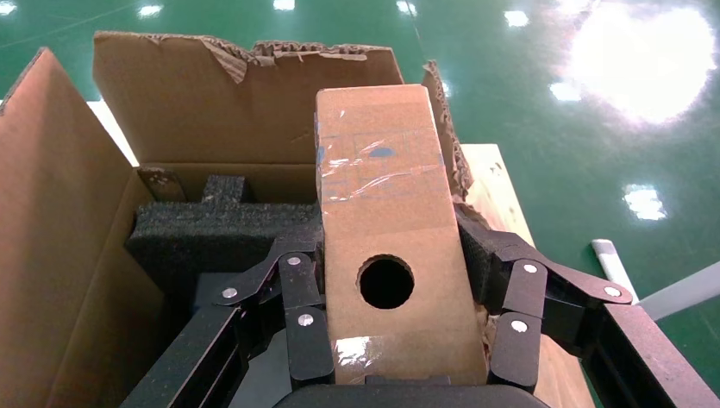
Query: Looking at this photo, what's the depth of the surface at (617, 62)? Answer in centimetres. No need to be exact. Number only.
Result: 195
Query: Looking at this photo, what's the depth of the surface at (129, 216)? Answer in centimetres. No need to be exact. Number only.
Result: 38
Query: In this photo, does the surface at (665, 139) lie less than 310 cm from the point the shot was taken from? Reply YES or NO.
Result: YES
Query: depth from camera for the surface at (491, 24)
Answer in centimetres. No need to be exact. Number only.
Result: 197
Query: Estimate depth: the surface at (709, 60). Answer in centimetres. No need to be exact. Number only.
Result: 205
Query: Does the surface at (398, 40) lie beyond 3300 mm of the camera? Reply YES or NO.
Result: NO
